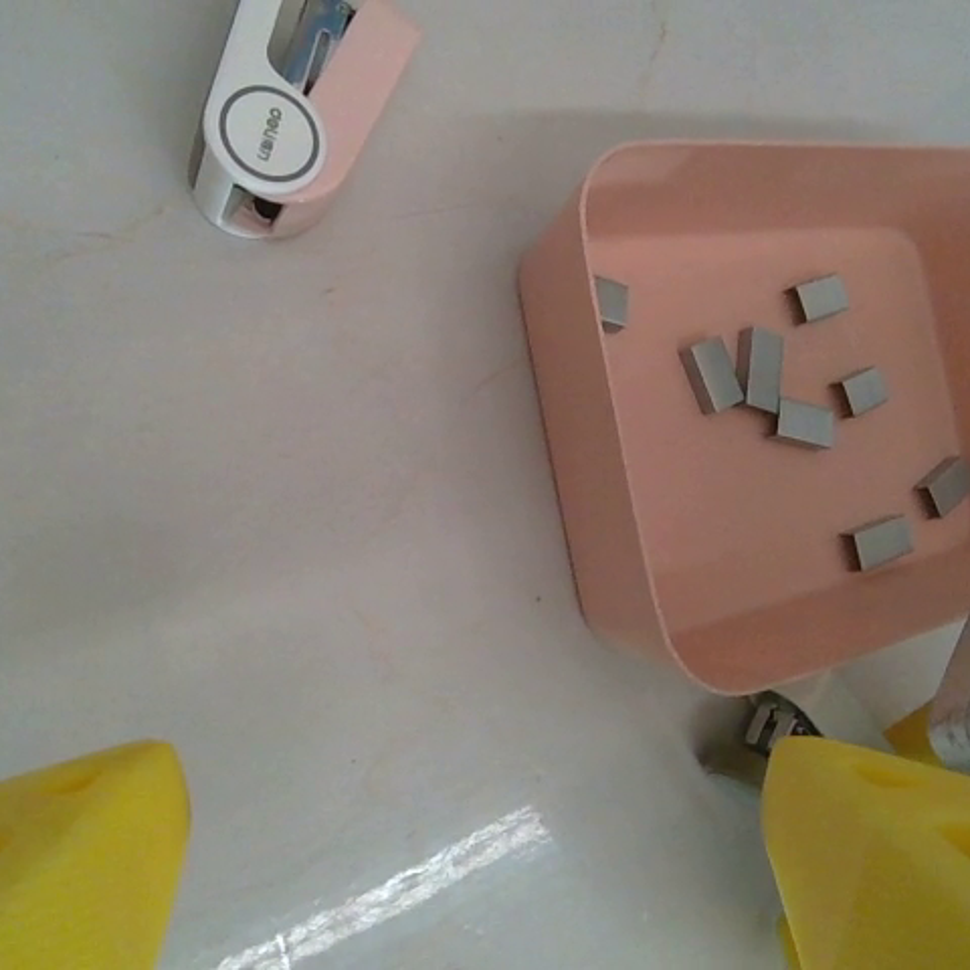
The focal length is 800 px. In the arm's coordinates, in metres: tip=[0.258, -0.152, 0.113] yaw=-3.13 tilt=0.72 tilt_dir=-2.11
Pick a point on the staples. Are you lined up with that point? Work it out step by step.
Staples: at (762, 374)
Where the gripper would land if lowered straight down: (296, 693)
Error right in the picture ~ 0.137 m
Error up in the picture ~ 0.087 m
Picture right, in the arm's axes = (cos(yaw), sin(yaw)) = (cos(-3.13), sin(-3.13)) = (-1.000, -0.012)
Picture up, in the arm's axes = (-sin(yaw), cos(yaw)) = (0.012, -1.000)
Move = error right * picture right + error up * picture up = 0.137 * (-1.000, -0.012) + 0.087 * (0.012, -1.000) = (-0.136, -0.089) m
Goal = tip + move = (0.258, -0.152) + (-0.136, -0.089) = (0.122, -0.241) m
Length of the move = sqrt((-0.136)**2 + (-0.089)**2) = 0.163 m
Lined up (within 0.02 m)? 0.163 >= 0.02, so no
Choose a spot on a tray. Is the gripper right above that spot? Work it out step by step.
Tray: at (585, 465)
Where the gripper would land if lowered straight down: (296, 693)
Error right in the picture ~ 0.064 m
Error up in the picture ~ 0.052 m
Picture right, in the arm's axes = (cos(yaw), sin(yaw)) = (cos(-3.13), sin(-3.13)) = (-1.000, -0.012)
Picture up, in the arm's axes = (-sin(yaw), cos(yaw)) = (0.012, -1.000)
Move = error right * picture right + error up * picture up = 0.064 * (-1.000, -0.012) + 0.052 * (0.012, -1.000) = (-0.063, -0.053) m
Goal = tip + move = (0.258, -0.152) + (-0.063, -0.053) = (0.195, -0.205) m
Length of the move = sqrt((-0.063)**2 + (-0.053)**2) = 0.082 m
Lined up (within 0.02 m)? 0.082 >= 0.02, so no
